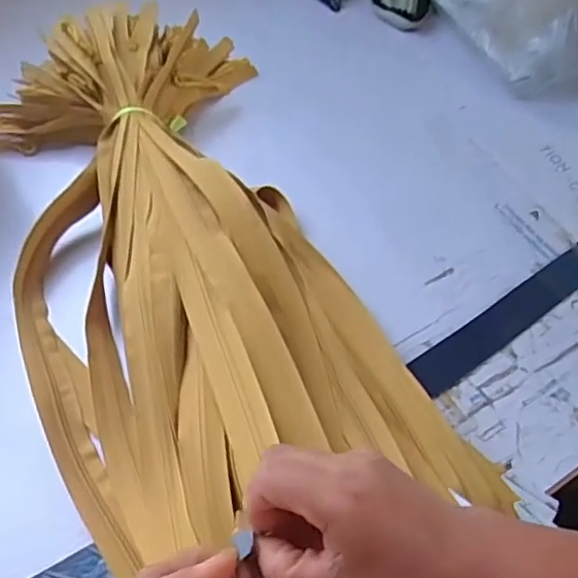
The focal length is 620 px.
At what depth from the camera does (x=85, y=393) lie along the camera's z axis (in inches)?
21.25

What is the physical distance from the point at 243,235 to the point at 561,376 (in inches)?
11.99

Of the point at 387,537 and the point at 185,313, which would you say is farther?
the point at 185,313

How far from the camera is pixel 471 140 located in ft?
2.302

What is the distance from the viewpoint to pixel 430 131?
27.91 inches

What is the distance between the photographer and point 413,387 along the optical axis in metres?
0.505

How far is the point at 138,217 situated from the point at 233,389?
7.75 inches

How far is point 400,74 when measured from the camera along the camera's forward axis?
762 mm

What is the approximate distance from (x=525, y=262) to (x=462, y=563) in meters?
0.375

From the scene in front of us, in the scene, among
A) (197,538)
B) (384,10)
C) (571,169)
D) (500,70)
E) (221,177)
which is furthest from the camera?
(384,10)

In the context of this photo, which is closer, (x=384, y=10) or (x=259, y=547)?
(x=259, y=547)

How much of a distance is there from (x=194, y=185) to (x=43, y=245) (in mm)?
158

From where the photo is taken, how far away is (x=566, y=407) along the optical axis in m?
0.513

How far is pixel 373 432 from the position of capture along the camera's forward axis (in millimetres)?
468

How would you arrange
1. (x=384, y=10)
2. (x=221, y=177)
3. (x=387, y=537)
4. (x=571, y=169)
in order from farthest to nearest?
1. (x=384, y=10)
2. (x=571, y=169)
3. (x=221, y=177)
4. (x=387, y=537)

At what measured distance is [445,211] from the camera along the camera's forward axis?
0.649m

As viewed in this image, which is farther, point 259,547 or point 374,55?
point 374,55

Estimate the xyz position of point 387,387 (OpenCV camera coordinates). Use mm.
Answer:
(81, 81, 500)

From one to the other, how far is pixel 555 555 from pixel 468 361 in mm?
276

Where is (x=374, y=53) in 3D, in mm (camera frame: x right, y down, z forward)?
(108, -293, 786)

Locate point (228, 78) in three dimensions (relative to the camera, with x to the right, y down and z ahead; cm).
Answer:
(-6.7, -23.8, 73.5)

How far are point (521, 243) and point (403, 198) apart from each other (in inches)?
5.36

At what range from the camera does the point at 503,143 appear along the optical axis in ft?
2.268
